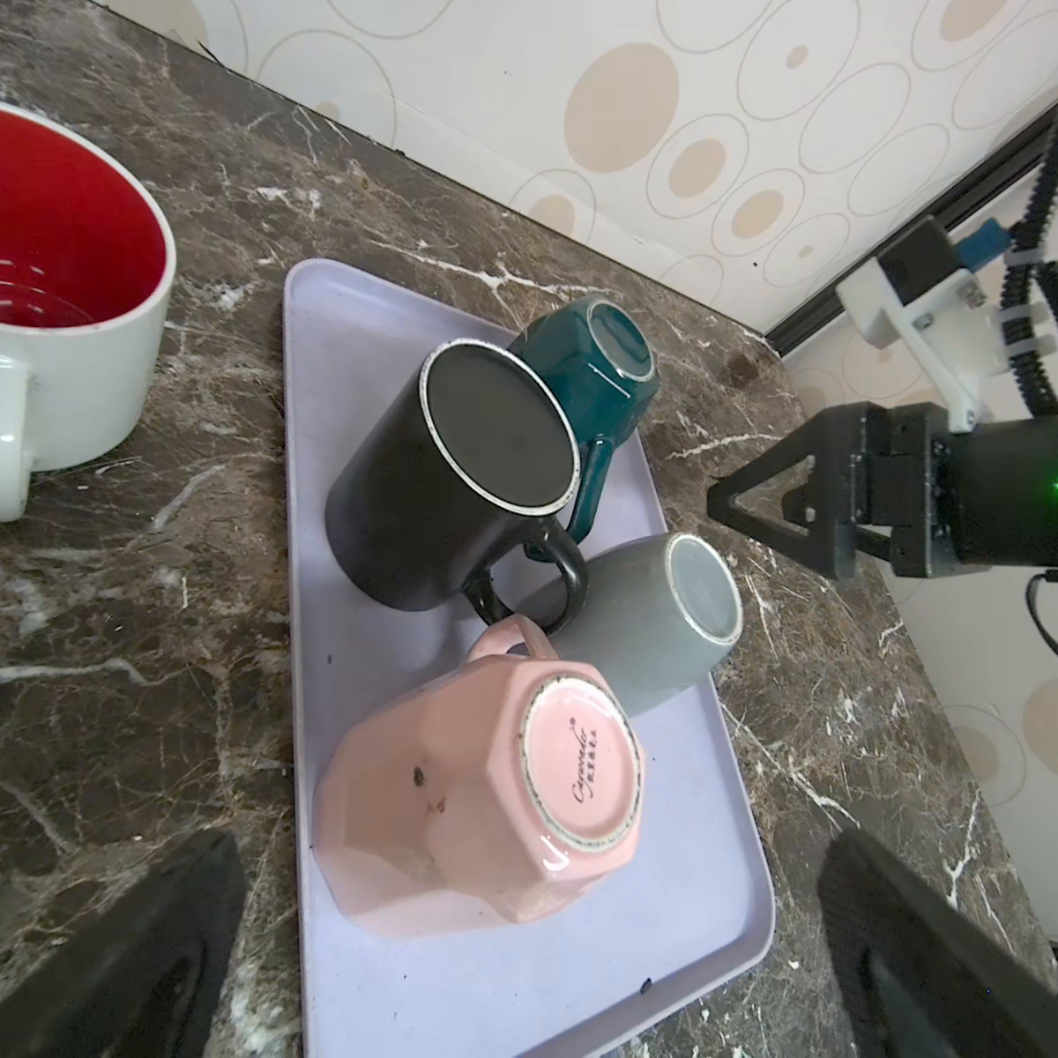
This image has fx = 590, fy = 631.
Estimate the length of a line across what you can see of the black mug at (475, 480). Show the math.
Real span ≈ 9.7 cm
Edges: (349, 462), (573, 494)
Span in the image = √((573 − 349)² + (494 − 462)²) = 226 px
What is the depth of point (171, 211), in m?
0.31
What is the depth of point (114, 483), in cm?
23.8
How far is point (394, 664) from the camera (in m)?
0.28
